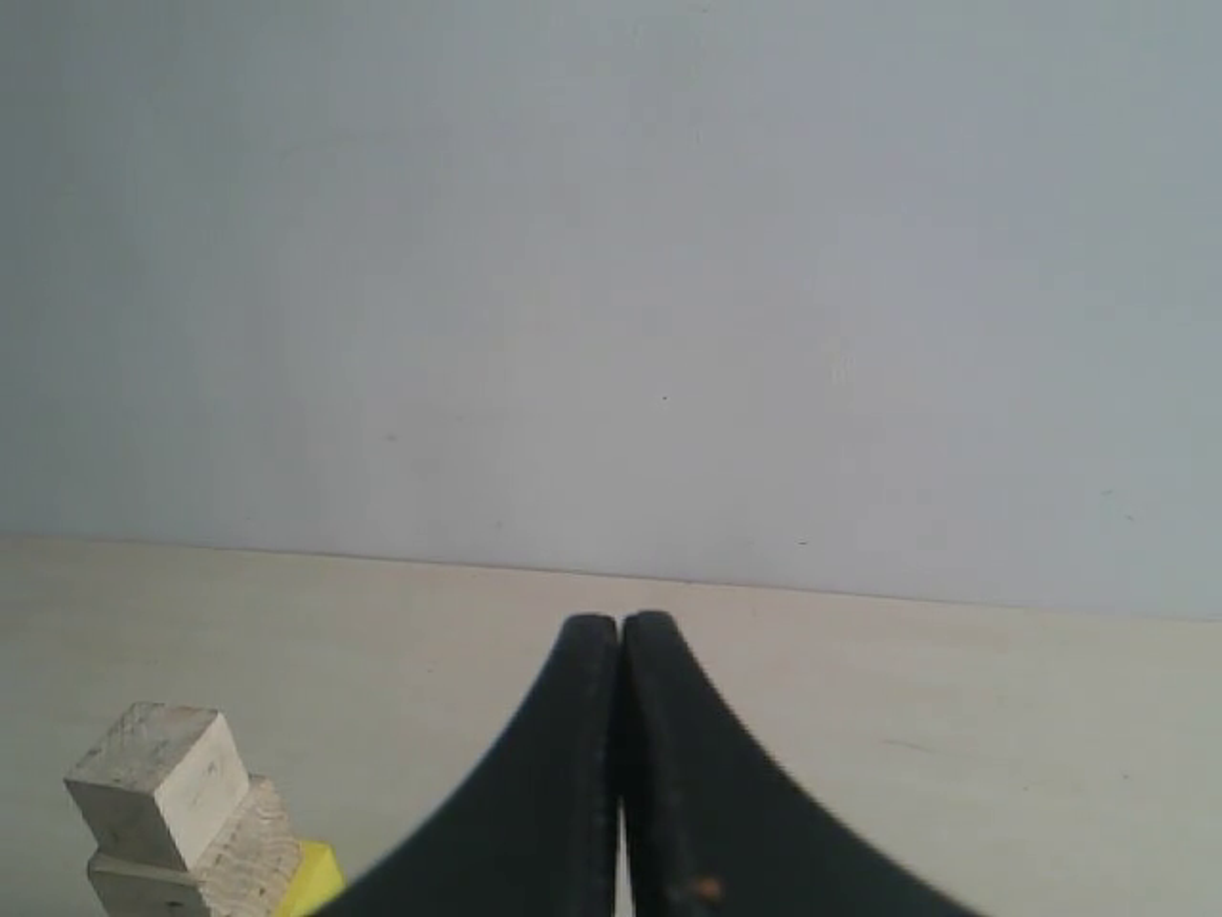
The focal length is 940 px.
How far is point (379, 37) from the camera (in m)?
0.598
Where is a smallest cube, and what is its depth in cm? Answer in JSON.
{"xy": [163, 780], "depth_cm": 33.0}
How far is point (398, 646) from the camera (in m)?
0.719
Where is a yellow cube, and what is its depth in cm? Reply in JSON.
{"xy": [316, 879], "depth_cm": 40.5}
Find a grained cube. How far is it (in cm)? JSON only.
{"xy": [226, 868], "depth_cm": 35.7}
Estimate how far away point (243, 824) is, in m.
0.370
